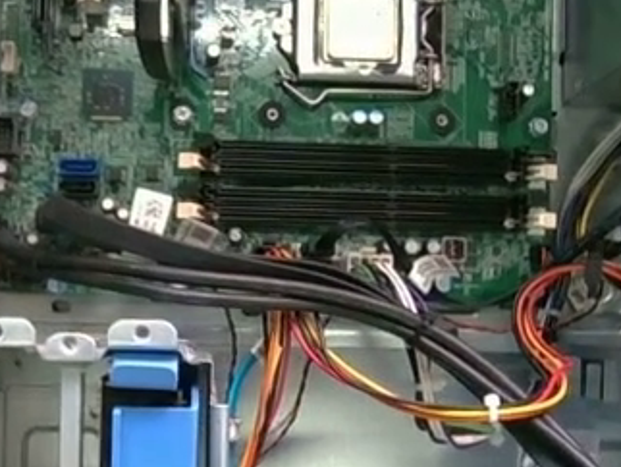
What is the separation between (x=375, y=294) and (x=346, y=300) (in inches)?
0.64

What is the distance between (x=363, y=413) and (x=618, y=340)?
0.116 meters

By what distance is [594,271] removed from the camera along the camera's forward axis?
0.307 m

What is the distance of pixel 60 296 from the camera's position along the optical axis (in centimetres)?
32.5

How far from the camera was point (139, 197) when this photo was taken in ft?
0.857

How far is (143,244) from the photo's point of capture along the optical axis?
0.845 feet

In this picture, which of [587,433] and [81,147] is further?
[81,147]

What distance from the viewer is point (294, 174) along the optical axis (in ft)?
1.089

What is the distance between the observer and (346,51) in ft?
1.126

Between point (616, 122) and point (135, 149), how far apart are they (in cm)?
21.9

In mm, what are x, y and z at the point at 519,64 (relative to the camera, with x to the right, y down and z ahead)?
(92, -74, 360)

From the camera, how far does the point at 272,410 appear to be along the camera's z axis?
0.274m

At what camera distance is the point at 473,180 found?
13.56 inches

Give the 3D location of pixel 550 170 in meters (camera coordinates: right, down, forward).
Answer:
(0.100, -0.025, 0.335)

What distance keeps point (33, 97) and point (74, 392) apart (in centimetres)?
18.3

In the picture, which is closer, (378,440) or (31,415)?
(31,415)

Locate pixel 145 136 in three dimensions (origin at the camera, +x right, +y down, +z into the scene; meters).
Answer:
(-0.072, -0.042, 0.332)

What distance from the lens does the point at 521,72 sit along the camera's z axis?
36.0cm

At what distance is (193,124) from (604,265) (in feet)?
0.582

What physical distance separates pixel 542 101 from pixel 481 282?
0.086 m

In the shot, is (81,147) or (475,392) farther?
(81,147)

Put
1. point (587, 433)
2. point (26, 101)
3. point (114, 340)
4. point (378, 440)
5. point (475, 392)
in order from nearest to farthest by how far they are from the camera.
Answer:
point (114, 340)
point (475, 392)
point (587, 433)
point (26, 101)
point (378, 440)

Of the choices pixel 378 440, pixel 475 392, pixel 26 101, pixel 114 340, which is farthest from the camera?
pixel 378 440
